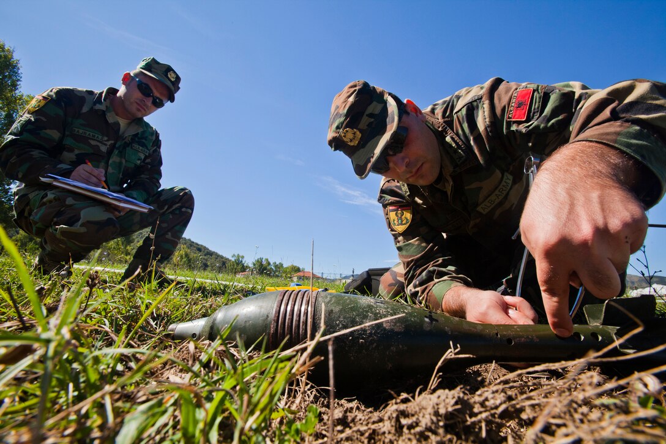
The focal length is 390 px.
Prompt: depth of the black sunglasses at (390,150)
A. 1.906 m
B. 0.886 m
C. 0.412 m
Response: B. 0.886 m

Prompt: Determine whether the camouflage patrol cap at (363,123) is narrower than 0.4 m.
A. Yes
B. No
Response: A. Yes

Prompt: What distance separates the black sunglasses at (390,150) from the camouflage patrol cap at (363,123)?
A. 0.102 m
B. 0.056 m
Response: A. 0.102 m

